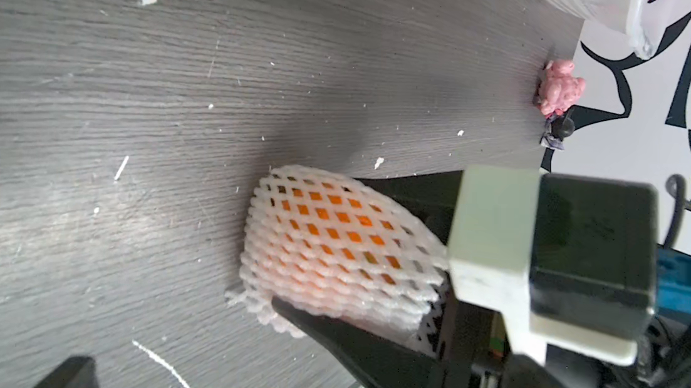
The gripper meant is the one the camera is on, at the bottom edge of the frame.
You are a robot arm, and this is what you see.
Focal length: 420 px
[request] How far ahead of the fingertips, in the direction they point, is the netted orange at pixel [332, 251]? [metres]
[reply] 0.076 m
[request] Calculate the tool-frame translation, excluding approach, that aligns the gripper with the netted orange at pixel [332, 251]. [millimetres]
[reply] 19 mm right, 28 mm down
